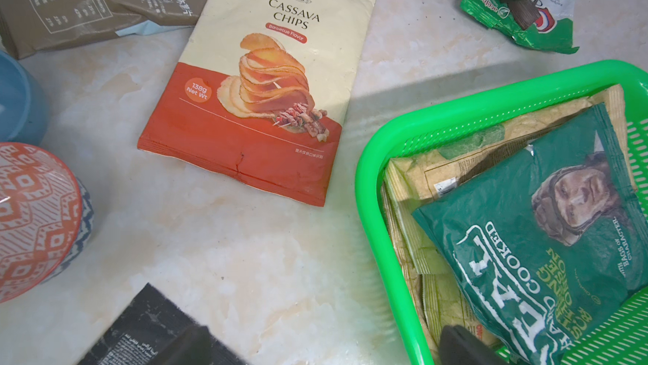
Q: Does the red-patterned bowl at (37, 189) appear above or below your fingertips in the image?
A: The red-patterned bowl at (37, 189) appears above the fingertips in the image.
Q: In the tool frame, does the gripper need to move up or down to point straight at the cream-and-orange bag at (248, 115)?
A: The gripper should go up.
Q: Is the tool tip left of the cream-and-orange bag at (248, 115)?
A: no
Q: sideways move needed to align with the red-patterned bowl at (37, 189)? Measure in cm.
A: It comes to 21.4 centimetres to the left.
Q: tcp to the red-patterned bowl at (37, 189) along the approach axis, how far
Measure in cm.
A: Looks like 10.7 centimetres.
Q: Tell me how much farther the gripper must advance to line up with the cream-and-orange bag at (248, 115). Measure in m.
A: 0.211 metres.
